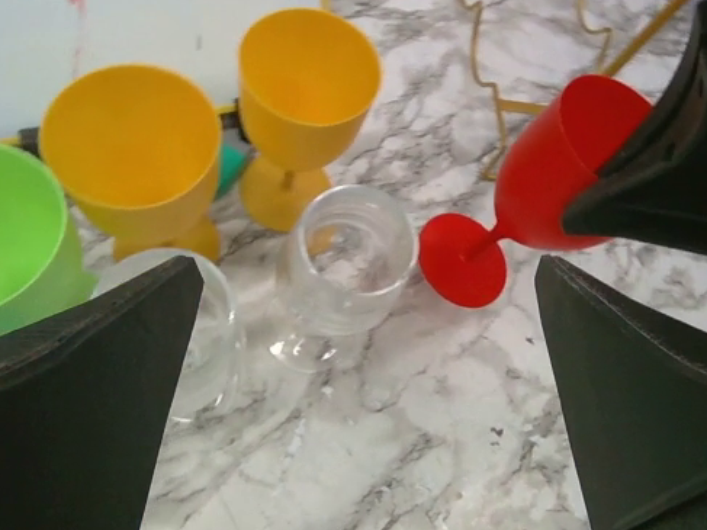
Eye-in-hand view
Query: If the green cup were pulled directly toward the red goblet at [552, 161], would it move to the left or right in the image?
Result: Right.
Query: Suppose the frame gets spun around a half turn. Would the green cup then be to the left or right of the red goblet?
Result: Right.
Query: Reading the image line by line, starting at the top like a page of text, which of the red goblet or the green cup comes earlier?
Result: The red goblet.
